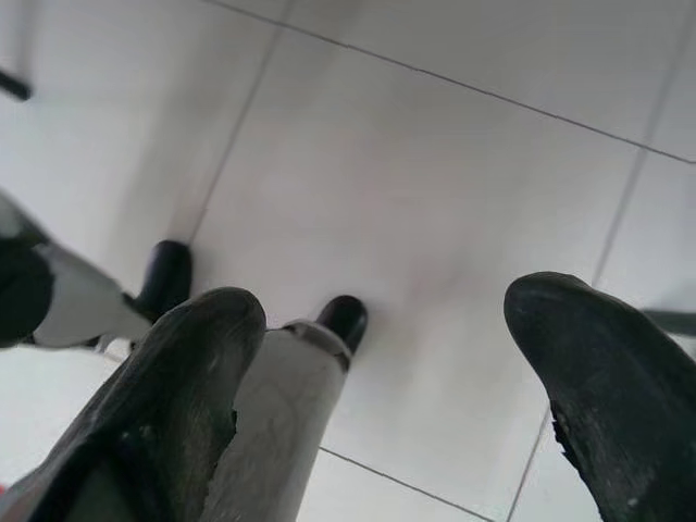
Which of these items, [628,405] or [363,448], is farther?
[363,448]

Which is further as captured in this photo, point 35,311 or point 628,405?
point 35,311

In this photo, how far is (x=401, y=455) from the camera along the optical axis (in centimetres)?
57.9

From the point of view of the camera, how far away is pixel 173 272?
1.977 ft

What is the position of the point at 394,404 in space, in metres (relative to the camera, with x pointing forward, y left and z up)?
(0.585, -0.063, -0.199)

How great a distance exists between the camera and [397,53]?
2.038 ft

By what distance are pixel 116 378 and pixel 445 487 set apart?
603 mm

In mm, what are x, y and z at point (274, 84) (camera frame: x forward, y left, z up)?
(633, 104, 244)

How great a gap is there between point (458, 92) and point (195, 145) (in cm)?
38.2

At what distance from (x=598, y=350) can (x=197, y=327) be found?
0.221 feet

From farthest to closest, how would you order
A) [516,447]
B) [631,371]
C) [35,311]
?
1. [516,447]
2. [35,311]
3. [631,371]

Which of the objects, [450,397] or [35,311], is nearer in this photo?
[35,311]

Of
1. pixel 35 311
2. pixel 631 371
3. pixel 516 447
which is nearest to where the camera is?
pixel 631 371

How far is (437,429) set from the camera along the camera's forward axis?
0.58 meters

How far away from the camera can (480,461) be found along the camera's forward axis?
57.0 cm

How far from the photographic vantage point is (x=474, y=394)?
577 millimetres

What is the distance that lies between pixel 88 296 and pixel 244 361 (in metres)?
0.37

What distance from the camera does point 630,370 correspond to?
0.06 metres

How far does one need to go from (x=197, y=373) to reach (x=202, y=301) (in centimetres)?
2.0

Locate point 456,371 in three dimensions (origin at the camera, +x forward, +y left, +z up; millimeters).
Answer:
(580, -144, -154)

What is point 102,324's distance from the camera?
0.42 meters

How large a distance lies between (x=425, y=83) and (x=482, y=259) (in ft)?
0.84

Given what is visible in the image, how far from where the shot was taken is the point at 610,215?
0.58m
